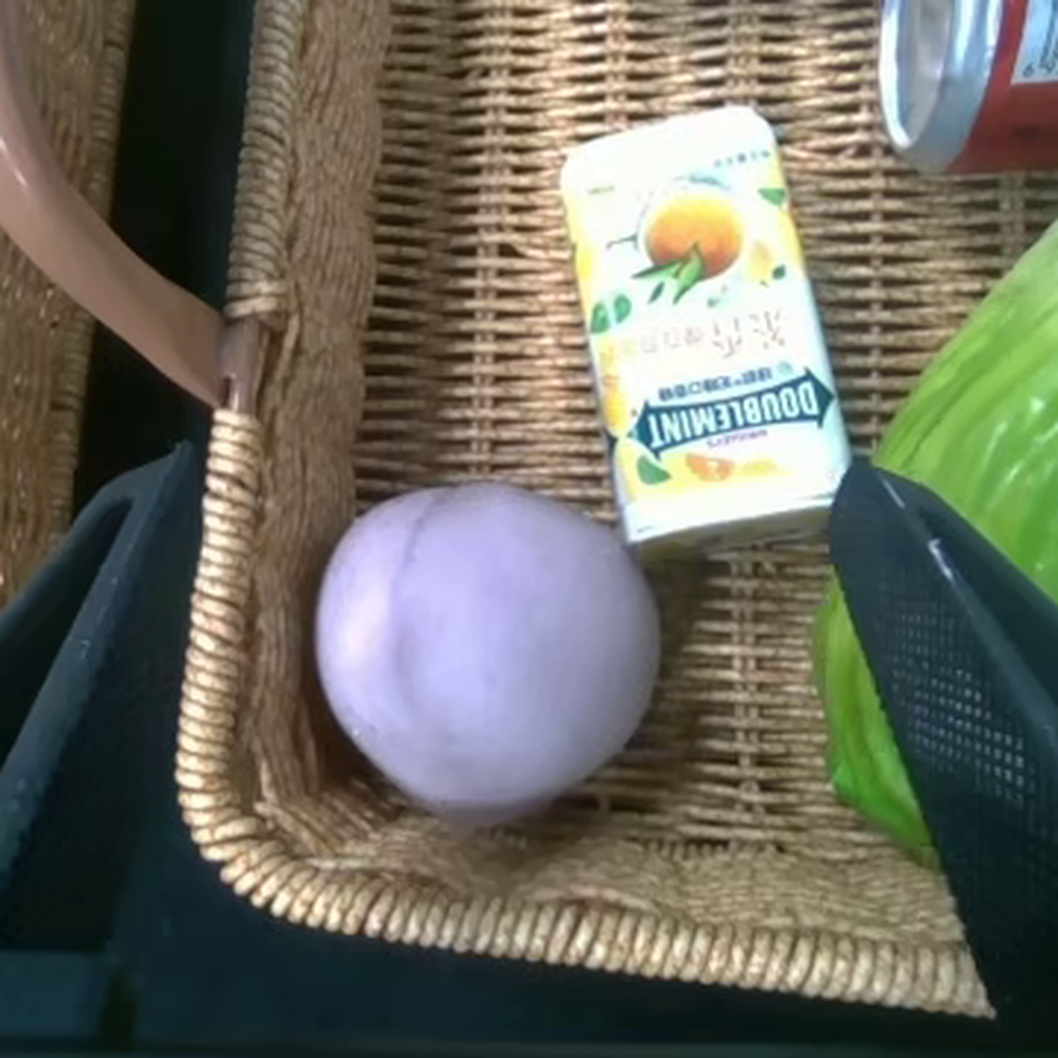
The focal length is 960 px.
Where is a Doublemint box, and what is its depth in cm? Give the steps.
Pixel: (703, 324)
Edges: (667, 121), (744, 537)
Span in pixels = √((744 - 667)² + (537 - 121)²) = 423 px
True span ≈ 8.1 cm
Depth = focal length · true span / span in pixels = 960 · 8.1 / 423 = 18.4 cm
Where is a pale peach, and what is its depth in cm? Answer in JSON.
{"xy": [486, 648], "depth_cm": 17.0}
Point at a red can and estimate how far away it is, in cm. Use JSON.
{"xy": [1038, 60], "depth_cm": 16.7}
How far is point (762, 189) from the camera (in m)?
0.178
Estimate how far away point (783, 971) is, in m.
0.142
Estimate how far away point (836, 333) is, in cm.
21.8
